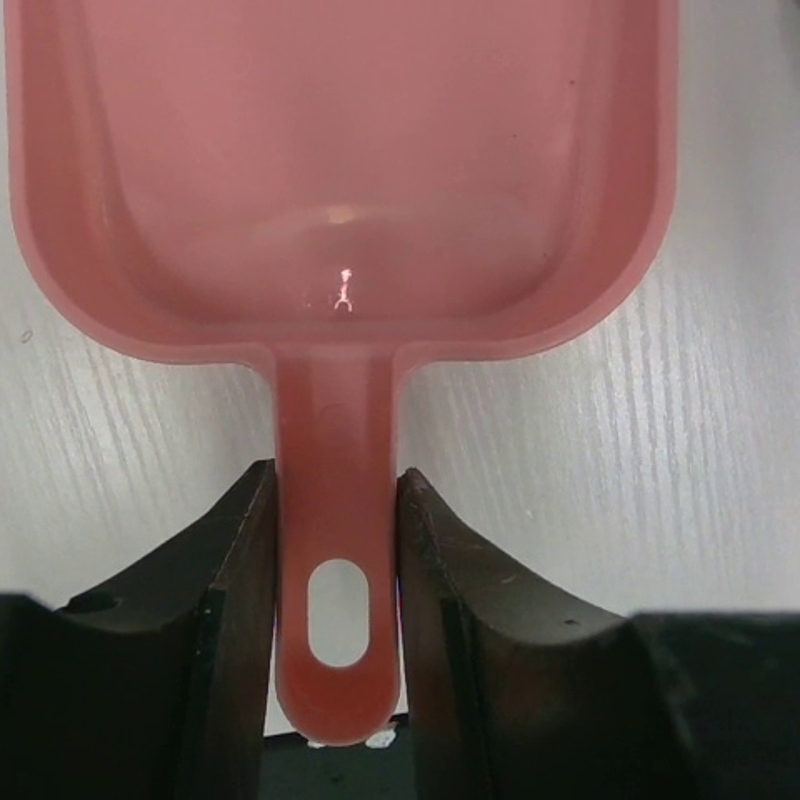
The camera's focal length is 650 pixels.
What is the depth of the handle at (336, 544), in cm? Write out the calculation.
Real size ≈ 8.1 cm
Edge pixels: (336, 350), (338, 744)
Apparent size = √((338 - 336)² + (744 - 350)²) = 394 px
Depth = focal length × real size / apparent size = 650 × 8.1 / 394 = 13.4 cm
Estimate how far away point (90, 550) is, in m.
0.181
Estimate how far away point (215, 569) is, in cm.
8.7
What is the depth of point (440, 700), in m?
0.068
